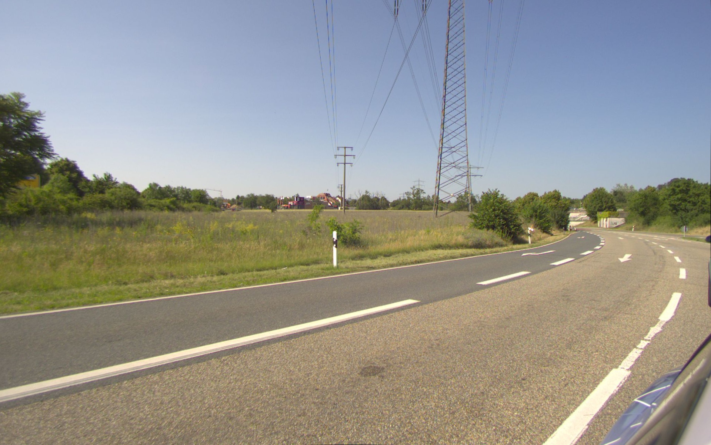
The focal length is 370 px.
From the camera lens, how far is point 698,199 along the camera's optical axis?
60.7 meters

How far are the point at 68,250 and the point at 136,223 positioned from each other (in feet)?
52.4

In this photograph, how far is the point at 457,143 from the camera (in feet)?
209

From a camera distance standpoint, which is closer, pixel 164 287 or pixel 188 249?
pixel 164 287

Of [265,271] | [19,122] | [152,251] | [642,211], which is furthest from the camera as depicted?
[642,211]

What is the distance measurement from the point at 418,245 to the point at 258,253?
741 centimetres

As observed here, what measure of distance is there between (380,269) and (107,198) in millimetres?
52079

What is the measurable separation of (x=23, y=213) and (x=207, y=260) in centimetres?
3074

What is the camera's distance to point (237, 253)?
13.2m

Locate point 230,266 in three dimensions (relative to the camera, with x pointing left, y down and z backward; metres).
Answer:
(3.53, 1.35, -10.77)

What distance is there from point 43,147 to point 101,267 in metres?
23.2

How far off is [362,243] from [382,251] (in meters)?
2.55

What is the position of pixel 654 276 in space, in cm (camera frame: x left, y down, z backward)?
(-839, 154, -1016)

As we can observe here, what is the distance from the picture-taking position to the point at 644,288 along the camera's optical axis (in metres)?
8.20

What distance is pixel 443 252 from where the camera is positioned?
53.8ft

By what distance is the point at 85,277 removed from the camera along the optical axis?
850 cm

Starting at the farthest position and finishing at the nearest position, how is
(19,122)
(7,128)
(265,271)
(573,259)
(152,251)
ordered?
(19,122) → (7,128) → (573,259) → (152,251) → (265,271)

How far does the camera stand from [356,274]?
10181 millimetres

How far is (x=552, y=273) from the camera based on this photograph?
1059 centimetres

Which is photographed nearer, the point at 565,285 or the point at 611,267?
the point at 565,285

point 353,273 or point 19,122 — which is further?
point 19,122

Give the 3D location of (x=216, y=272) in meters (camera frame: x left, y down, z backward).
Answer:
(3.69, 1.43, -10.12)

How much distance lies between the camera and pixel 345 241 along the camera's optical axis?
17106 mm
